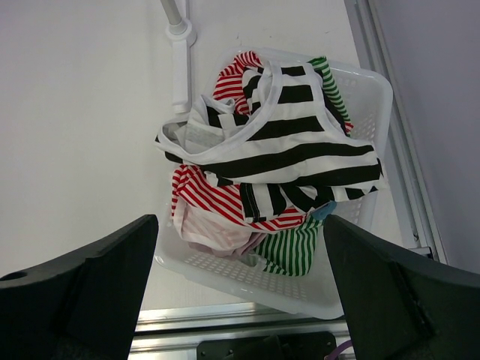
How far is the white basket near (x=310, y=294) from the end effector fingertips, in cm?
27.2
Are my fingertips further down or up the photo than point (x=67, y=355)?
up
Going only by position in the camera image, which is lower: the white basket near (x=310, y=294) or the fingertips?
the white basket near (x=310, y=294)
